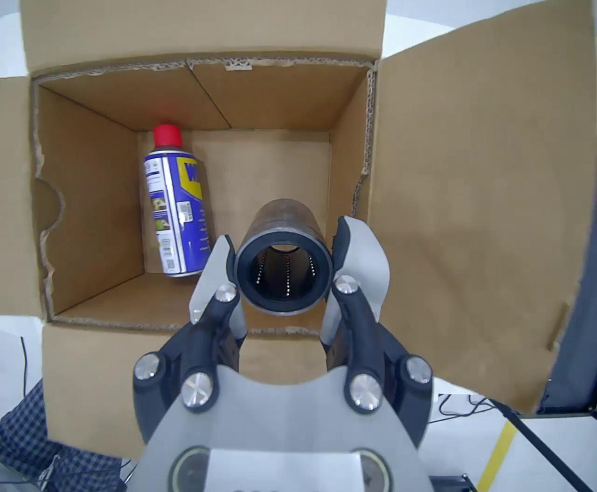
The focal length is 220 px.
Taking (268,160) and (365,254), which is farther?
(268,160)

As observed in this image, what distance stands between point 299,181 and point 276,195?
1.58 inches

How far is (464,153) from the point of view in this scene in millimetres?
127

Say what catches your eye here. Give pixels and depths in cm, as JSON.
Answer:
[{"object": "dark metal cylinder", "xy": [280, 215], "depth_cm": 12.1}, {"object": "can", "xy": [176, 210], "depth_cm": 27.2}, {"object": "box", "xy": [442, 185], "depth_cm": 13.9}]

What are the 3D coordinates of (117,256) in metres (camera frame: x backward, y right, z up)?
(-0.299, -0.235, -0.021)

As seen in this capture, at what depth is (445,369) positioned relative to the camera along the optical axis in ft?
0.47

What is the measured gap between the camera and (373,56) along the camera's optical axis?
0.536 feet

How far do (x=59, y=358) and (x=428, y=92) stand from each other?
37.9 cm

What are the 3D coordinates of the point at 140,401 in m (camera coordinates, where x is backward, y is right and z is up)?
(-0.064, -0.044, -0.048)

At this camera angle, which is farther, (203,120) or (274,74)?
(203,120)

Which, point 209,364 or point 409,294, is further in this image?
point 409,294

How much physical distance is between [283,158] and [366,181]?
0.17m

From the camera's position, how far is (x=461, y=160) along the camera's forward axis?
5.08 inches

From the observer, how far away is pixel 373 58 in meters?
0.16

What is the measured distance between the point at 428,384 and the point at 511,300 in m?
0.10

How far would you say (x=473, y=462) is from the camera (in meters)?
1.05

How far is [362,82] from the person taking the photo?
18.8cm

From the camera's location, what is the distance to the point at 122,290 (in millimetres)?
279
